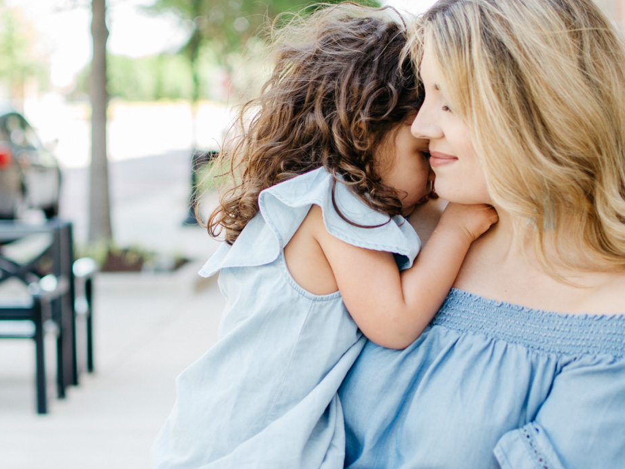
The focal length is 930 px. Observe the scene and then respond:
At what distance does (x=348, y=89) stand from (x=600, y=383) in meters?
0.67

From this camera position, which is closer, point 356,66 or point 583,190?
point 583,190

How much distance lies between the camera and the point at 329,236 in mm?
1568

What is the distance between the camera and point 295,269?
158 centimetres

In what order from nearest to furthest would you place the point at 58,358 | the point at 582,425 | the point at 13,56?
the point at 582,425
the point at 58,358
the point at 13,56

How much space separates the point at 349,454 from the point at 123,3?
10659 mm

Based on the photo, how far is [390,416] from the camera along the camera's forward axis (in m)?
1.52

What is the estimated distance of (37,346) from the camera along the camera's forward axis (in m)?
5.09

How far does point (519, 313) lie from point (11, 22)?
35.8 meters

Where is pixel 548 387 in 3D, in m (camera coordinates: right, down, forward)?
(0.35, 0.23, 1.40)

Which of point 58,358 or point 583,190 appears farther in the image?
point 58,358

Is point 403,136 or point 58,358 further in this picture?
point 58,358

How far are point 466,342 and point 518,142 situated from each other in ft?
1.13

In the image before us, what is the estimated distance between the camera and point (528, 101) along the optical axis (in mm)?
1376

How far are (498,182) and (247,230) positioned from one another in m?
0.47

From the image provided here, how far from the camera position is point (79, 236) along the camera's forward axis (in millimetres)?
13237

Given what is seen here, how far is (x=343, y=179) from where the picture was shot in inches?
64.2

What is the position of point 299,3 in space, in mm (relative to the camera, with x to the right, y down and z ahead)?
(-256, -4425, 17888)

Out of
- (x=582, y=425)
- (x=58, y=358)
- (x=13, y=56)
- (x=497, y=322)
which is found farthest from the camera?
(x=13, y=56)

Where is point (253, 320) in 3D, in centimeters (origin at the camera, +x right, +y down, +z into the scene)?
(-10, 14, 156)

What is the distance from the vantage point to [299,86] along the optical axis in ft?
5.61

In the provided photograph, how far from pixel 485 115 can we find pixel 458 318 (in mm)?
369

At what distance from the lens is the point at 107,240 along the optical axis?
10430mm
